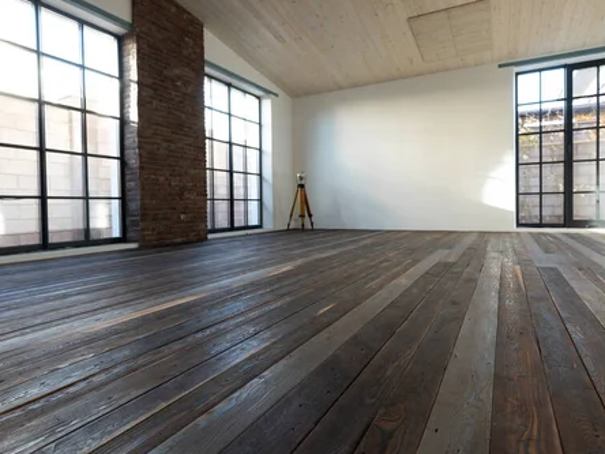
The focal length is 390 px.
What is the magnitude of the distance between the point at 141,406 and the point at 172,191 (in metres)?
4.43

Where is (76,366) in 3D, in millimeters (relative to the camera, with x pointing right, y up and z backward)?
(-681, -418, -1182)

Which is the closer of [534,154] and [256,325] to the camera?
[256,325]

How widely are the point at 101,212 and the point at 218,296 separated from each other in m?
3.16

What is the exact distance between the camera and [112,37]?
4.60m

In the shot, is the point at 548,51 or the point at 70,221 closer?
the point at 70,221

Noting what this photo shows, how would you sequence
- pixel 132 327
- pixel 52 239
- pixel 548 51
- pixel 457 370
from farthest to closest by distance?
pixel 548 51 → pixel 52 239 → pixel 132 327 → pixel 457 370

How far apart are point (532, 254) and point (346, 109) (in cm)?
490

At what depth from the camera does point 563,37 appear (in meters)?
5.56

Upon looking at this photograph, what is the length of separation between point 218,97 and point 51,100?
2.82 metres

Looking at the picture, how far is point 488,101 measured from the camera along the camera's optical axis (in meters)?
6.48

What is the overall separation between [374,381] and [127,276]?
7.15 ft

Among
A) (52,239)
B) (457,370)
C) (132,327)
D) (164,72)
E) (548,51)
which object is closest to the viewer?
(457,370)

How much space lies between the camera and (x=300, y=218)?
785 centimetres

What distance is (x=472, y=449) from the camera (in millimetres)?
748

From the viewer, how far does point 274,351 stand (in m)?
1.27

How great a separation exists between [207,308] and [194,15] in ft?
16.4

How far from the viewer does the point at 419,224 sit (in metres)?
6.99

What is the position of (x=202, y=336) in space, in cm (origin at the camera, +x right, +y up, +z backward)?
(-37, -40, -143)

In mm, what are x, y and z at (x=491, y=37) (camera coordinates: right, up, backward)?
(2761, 2777, -5595)

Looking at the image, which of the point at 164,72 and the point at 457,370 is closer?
the point at 457,370

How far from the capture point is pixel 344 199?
7.66 meters

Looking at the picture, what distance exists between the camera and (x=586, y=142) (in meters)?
6.17
